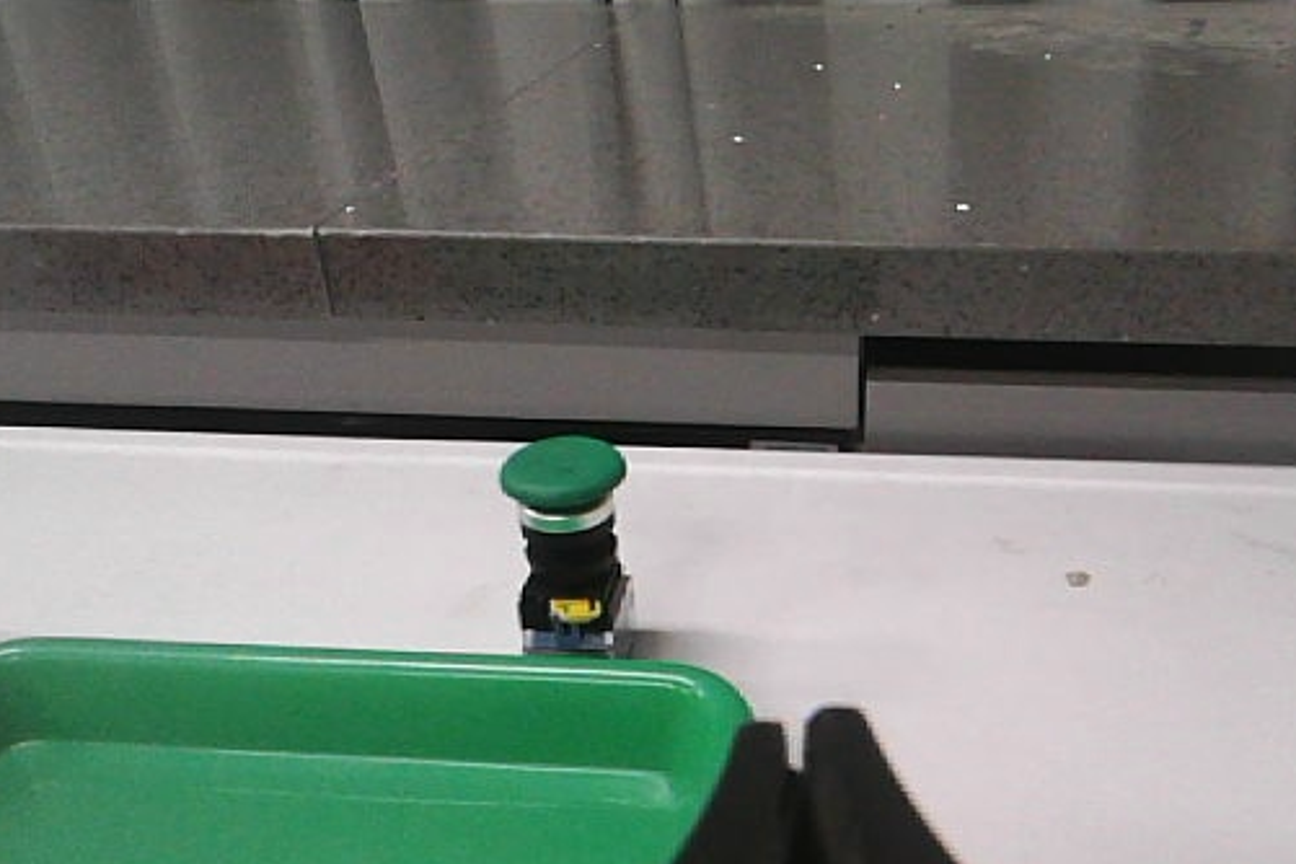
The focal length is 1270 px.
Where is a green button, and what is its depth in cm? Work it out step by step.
Position in the image: (557, 474)
Edge pixels: (503, 486), (625, 462)
Span in the image = √((625 - 503)² + (486 - 462)²) = 124 px
Real span ≈ 3.7 cm
Distance from the camera = focal length · real span / span in the image = 1270 · 3.7 / 124 = 37.9 cm
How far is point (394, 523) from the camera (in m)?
0.51
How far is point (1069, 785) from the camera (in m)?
0.37
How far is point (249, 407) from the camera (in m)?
0.58
